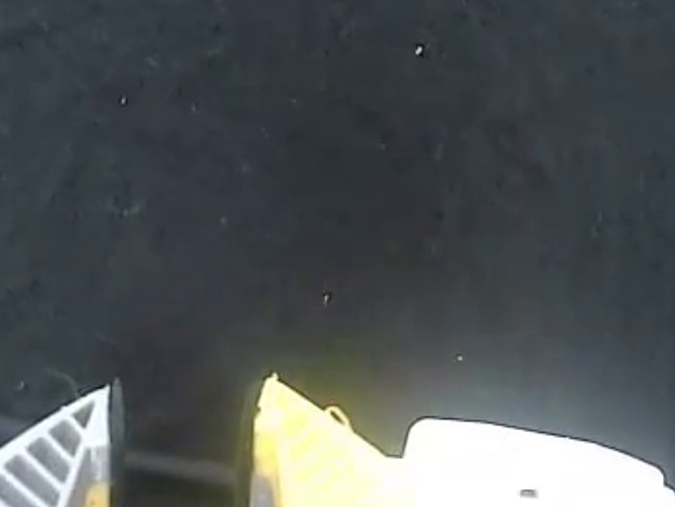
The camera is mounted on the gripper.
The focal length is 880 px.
Pixel (x=472, y=333) sits 19 centimetres from the camera.
The z-distance from the camera to pixel (x=225, y=304) is 16 centimetres.
A straight line from pixel (x=391, y=41) to pixel (x=472, y=333) would be 6 centimetres long.
Of pixel (x=391, y=41) and pixel (x=51, y=53), the camera is closer to pixel (x=51, y=53).
The actual distance between pixel (x=225, y=304) and pixel (x=440, y=316) is close to 5 centimetres.
The distance from the camera to pixel (x=440, y=316) is 19 centimetres.
